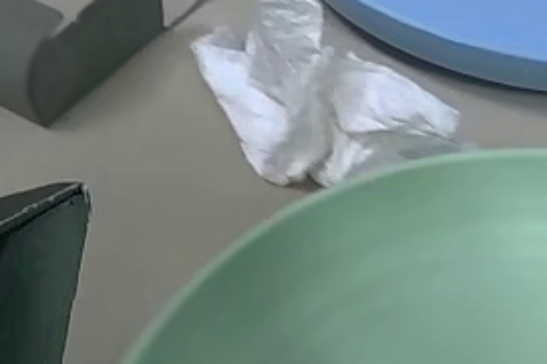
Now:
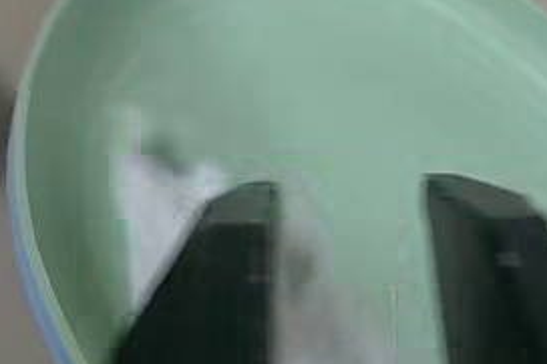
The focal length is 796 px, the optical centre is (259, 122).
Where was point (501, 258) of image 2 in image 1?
on the gripper
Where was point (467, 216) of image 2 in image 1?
on the gripper
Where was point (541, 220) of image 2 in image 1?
on the gripper
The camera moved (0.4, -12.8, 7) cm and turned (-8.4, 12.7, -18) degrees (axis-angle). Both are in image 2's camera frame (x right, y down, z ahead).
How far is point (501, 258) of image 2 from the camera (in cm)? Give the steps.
Same point in image 1: it moves with the camera, so can't triangulate
Depth by eye ≈ 7.8 cm
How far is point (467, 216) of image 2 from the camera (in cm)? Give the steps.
Same point in image 1: it moves with the camera, so can't triangulate
Depth by eye ≈ 8.5 cm
